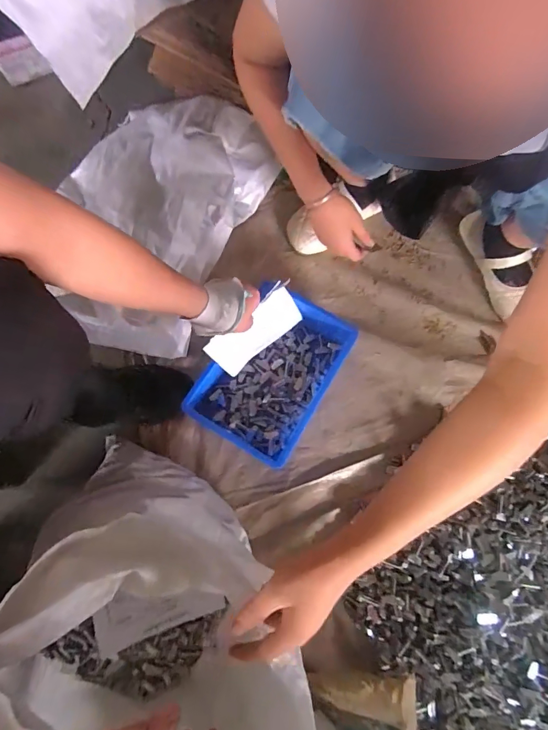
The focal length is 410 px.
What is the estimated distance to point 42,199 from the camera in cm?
30.5

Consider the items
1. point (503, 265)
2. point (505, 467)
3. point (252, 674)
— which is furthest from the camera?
point (503, 265)

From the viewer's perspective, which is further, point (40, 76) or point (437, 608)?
point (40, 76)

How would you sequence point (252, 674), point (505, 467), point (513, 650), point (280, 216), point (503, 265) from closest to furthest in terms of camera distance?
point (505, 467) < point (252, 674) < point (513, 650) < point (503, 265) < point (280, 216)

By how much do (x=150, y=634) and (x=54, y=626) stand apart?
191mm

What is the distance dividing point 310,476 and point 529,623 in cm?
35.2

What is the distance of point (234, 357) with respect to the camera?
0.64 meters

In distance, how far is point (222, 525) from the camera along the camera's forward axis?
55.4 centimetres

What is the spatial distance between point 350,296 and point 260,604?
0.53 m

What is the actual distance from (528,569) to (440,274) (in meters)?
0.49

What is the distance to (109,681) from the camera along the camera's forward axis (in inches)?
19.44

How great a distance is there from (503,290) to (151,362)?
24.17 inches

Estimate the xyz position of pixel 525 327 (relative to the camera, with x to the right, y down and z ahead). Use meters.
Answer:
(0.192, -0.029, 0.313)

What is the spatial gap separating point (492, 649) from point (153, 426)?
1.871 ft

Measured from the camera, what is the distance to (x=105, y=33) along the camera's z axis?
577mm

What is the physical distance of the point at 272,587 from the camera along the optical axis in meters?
0.35

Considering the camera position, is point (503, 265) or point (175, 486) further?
point (503, 265)

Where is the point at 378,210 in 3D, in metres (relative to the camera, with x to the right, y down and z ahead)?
(0.185, -0.274, 0.726)

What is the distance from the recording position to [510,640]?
0.55 m

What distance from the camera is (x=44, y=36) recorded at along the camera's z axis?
608 mm

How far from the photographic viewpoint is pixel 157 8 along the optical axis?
567 millimetres

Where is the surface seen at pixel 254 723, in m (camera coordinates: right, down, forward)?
(-0.020, 0.373, 0.426)
